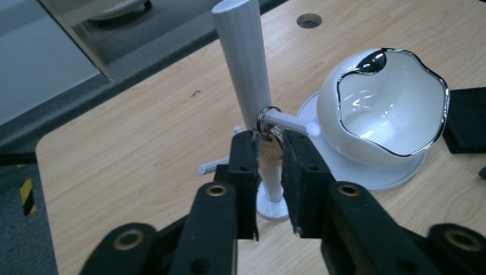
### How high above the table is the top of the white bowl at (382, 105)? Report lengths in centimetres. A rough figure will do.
Measured up from the table, the highest point of the white bowl at (382, 105) is at 12 centimetres.

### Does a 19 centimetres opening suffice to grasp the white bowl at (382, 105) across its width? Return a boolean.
True

